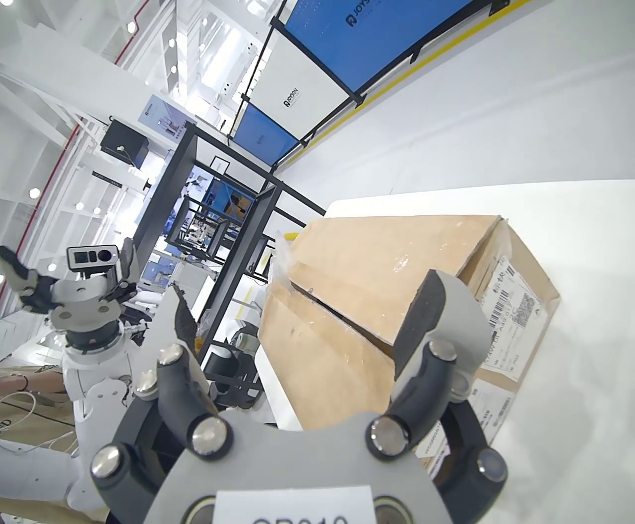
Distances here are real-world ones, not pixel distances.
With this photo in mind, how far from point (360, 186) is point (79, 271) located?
6.340ft

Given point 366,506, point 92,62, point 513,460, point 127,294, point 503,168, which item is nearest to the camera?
point 366,506

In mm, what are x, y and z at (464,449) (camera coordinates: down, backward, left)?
(53, -65, -45)

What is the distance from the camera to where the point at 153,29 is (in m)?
3.677

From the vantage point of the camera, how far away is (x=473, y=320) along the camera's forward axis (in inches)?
2.98

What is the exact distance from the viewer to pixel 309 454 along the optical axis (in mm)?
55

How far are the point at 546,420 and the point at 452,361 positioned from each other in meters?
0.252

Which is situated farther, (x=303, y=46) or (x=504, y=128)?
(x=303, y=46)

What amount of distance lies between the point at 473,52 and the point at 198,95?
473.5 centimetres

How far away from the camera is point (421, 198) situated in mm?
457

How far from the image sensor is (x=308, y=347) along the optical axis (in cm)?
26.8

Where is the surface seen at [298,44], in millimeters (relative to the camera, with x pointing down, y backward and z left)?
(-2133, -2238, 92)

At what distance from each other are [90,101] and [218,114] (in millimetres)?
2023

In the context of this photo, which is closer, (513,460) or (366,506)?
(366,506)

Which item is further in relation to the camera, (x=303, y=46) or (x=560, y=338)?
(x=303, y=46)

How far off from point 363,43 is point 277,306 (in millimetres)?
2634

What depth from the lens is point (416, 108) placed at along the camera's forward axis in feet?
5.748

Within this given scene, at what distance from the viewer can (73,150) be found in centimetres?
391.8

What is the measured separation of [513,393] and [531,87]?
149.0 cm

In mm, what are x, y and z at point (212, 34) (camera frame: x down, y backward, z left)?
(-4075, -4015, 1716)

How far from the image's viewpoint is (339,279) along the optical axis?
0.260 metres

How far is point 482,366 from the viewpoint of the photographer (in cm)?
19.1

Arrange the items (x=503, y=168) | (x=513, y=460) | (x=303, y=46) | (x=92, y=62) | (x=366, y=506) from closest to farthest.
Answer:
1. (x=366, y=506)
2. (x=513, y=460)
3. (x=503, y=168)
4. (x=303, y=46)
5. (x=92, y=62)
